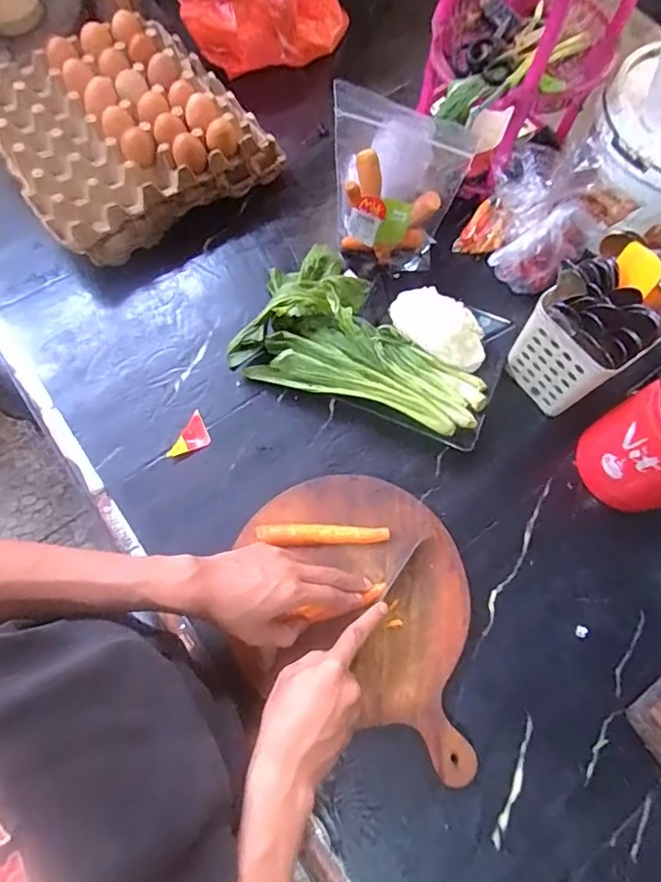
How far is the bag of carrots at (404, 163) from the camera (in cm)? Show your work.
Edges: (403, 105), (403, 270)
True span ≈ 20.3 cm
Apparent span = 270 − 105 = 165 px
Focal length ≈ 510 px
Distance = focal length × true span / apparent span = 510 × 20.3 / 165 = 62.7 cm
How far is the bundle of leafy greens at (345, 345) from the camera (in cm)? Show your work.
Edges: (266, 303), (477, 425)
True span ≈ 30.0 cm
Apparent span = √((477 − 266)² + (425 − 303)²) = 244 px
Distance = focal length × true span / apparent span = 510 × 30.0 / 244 = 62.7 cm
